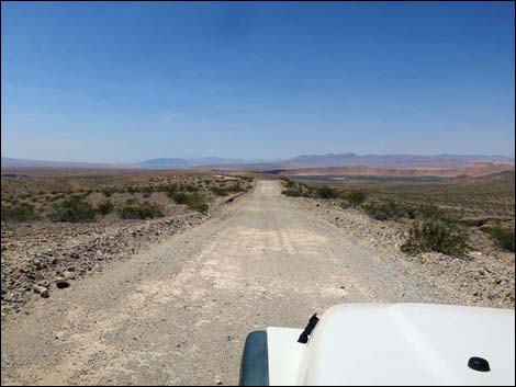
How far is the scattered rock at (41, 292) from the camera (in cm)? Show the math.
Edge pixels: (33, 291), (49, 291)
Actual size ≈ 24.9 cm
Apparent size = 49 - 33 = 16 px
Focal length ≈ 420 px
Depth = focal length × actual size / apparent size = 420 × 24.9 / 16 = 653.6 cm
